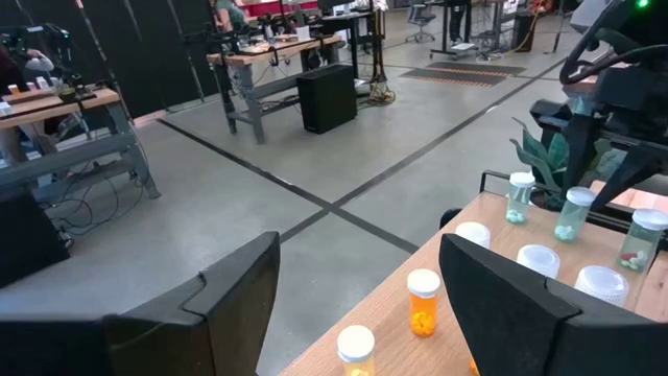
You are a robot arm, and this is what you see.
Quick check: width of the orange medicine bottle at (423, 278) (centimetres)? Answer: 2.2 cm.
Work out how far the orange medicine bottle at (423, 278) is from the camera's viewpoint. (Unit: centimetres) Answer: 28.3 cm.
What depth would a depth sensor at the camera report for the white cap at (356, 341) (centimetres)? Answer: 24.0 cm.
